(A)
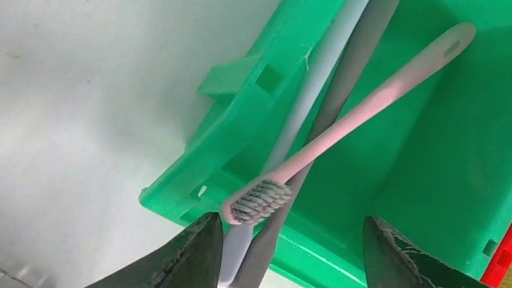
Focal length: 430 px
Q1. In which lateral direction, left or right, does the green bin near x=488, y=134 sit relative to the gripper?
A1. right

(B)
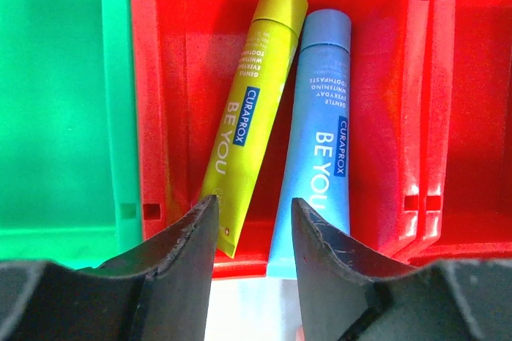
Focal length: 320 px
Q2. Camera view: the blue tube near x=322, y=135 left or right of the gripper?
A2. right

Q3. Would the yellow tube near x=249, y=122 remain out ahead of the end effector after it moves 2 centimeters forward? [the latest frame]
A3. yes

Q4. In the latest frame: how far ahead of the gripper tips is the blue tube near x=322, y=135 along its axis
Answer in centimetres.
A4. around 4 centimeters

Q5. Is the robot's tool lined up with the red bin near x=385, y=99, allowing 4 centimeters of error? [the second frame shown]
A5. no

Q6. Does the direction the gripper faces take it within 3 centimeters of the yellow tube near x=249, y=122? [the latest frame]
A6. yes

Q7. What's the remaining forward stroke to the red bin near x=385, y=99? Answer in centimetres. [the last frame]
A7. around 4 centimeters

